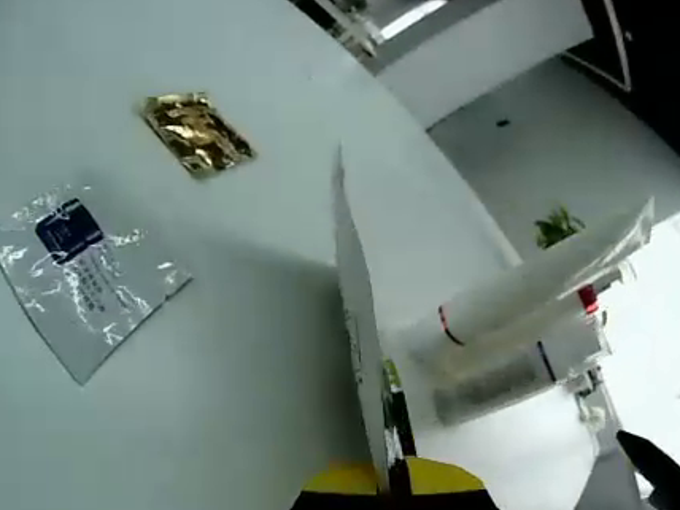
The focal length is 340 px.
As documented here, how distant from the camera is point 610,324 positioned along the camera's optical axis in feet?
5.663

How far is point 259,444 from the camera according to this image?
10.4 centimetres

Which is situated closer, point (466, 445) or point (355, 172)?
point (466, 445)

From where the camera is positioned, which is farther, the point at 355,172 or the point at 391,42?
the point at 391,42

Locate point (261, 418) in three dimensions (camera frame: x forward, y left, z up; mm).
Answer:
(111, 31, -58)

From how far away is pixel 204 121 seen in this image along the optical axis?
18.8 cm

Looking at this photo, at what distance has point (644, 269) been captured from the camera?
5.460 ft

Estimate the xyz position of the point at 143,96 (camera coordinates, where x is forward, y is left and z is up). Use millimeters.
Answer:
(158, 116, 98)

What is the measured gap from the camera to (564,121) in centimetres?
242.9

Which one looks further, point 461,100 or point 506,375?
point 461,100

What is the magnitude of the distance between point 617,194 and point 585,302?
2694mm

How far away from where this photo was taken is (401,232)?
0.333 meters

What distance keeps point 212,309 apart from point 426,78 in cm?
279.5

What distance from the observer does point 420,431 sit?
0.175 m

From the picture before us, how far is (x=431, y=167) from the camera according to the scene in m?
0.739

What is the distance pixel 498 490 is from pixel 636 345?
2295 mm

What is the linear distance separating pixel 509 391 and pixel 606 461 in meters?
1.422

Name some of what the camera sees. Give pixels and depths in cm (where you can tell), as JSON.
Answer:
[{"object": "gold packet", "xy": [199, 132], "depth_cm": 17.9}, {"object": "bottles", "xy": [526, 313], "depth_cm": 17.9}, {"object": "thin sachet", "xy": [355, 305]}]
